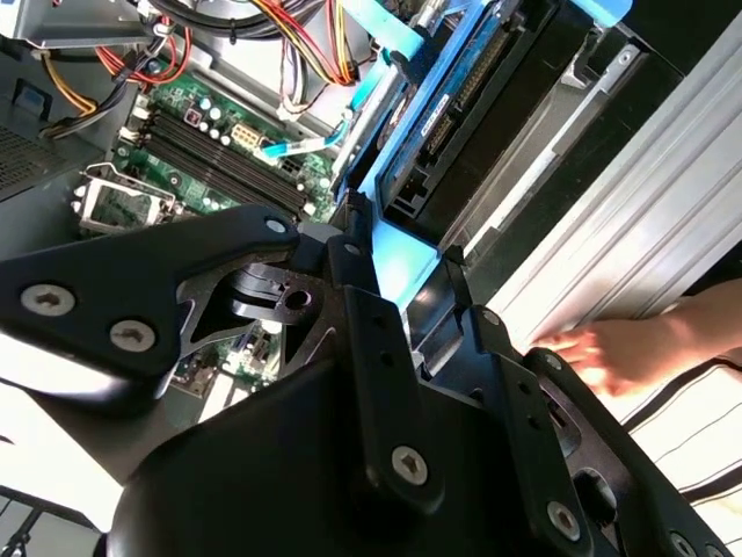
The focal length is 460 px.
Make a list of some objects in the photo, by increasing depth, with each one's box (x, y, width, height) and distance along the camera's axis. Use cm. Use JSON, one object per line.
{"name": "multicolored wire bundle", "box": [41, 0, 317, 138], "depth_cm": 26.6}
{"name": "blue flat cable", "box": [262, 56, 126, 103], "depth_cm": 30.7}
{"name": "green motherboard", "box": [96, 74, 239, 150], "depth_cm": 34.2}
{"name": "green motherboard", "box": [172, 339, 103, 59], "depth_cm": 44.4}

